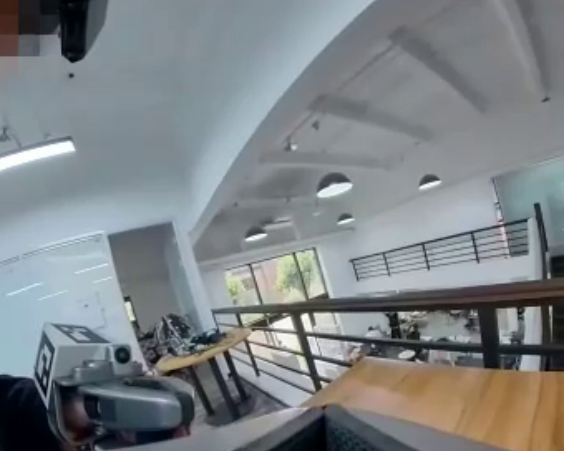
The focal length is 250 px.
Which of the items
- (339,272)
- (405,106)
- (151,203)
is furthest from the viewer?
(339,272)

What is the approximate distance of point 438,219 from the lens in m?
5.346

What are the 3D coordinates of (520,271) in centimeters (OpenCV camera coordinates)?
(478.6, 65.6, 366.6)

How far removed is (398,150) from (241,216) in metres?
3.890

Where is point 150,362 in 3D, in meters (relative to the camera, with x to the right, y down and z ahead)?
(-2.278, 2.113, 3.599)

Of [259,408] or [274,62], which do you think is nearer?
[274,62]

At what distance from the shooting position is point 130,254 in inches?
202.39

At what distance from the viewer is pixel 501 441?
25.6cm

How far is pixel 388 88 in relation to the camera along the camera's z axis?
3429 millimetres

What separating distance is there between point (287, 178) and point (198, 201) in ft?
10.100

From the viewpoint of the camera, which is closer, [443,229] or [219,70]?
[219,70]

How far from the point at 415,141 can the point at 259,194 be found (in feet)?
12.019

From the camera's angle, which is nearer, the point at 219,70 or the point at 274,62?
the point at 274,62

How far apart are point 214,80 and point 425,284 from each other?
6.077 m

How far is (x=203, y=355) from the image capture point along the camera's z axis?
5.785 ft

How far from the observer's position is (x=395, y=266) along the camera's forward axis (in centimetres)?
642.6

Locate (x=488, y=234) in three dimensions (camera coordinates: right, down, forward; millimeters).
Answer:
(4384, -31, 4341)

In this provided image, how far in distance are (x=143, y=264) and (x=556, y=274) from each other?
26.777 ft

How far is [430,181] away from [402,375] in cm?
471.3

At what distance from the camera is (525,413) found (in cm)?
28.5

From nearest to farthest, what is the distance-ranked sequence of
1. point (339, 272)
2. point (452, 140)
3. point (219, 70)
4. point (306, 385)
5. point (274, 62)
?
point (274, 62)
point (306, 385)
point (219, 70)
point (452, 140)
point (339, 272)

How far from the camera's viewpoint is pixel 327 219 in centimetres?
678.7

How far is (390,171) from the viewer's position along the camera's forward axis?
240.68 inches
